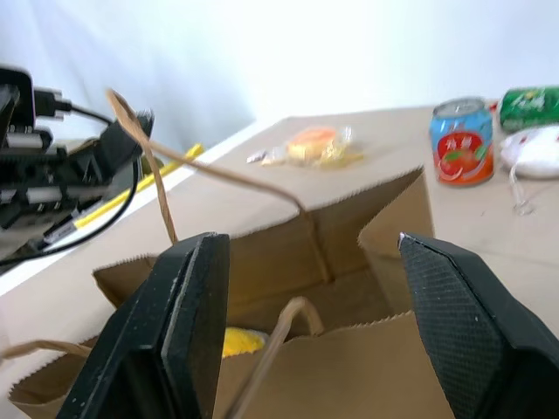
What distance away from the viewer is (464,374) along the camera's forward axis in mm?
68

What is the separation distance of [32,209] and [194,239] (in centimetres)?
16.3

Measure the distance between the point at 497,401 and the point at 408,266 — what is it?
4.0 centimetres

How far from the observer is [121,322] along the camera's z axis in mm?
60

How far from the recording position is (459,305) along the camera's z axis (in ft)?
0.227

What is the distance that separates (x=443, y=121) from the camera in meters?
0.373

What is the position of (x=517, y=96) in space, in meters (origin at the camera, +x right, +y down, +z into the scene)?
(0.309, -0.145, 0.431)

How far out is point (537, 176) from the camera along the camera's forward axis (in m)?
0.341

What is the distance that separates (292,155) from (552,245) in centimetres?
41.9

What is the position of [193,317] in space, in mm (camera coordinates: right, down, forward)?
(-15, 19, 62)

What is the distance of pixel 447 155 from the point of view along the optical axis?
376mm

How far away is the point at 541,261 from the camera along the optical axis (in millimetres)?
260

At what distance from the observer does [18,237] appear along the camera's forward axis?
0.694ft

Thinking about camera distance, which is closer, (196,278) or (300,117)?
(196,278)

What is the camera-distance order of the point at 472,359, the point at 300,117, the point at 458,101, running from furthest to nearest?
1. the point at 300,117
2. the point at 458,101
3. the point at 472,359

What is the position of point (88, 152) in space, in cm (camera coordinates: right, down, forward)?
(-12.1, -3.8, 22.1)

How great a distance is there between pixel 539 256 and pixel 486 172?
12.9cm

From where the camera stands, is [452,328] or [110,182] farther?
[110,182]

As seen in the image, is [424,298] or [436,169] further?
[436,169]

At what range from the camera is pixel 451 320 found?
0.072m

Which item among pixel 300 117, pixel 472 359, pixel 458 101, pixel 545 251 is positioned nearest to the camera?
pixel 472 359

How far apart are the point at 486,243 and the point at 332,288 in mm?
147

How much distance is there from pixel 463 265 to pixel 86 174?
218 millimetres
